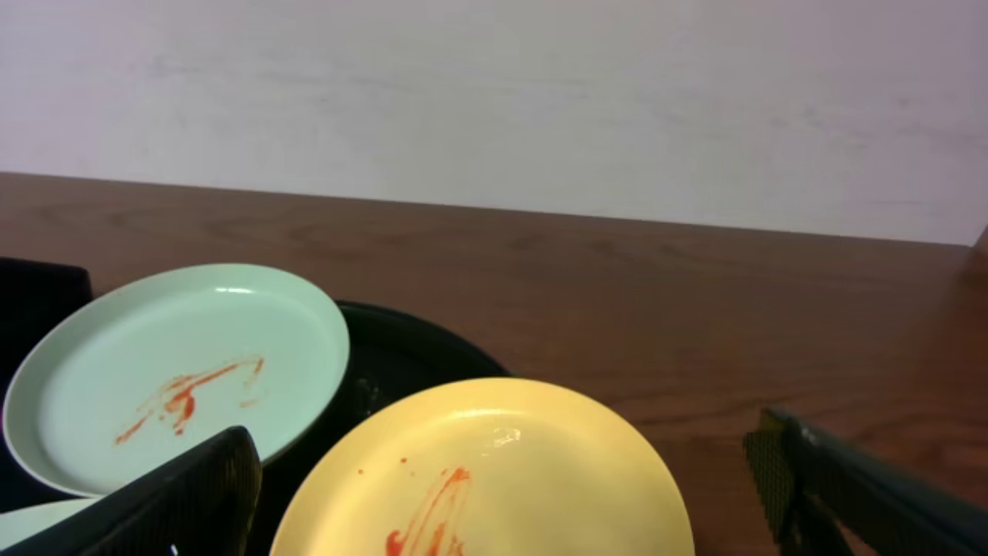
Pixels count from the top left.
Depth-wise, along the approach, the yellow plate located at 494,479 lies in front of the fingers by 12 cm.
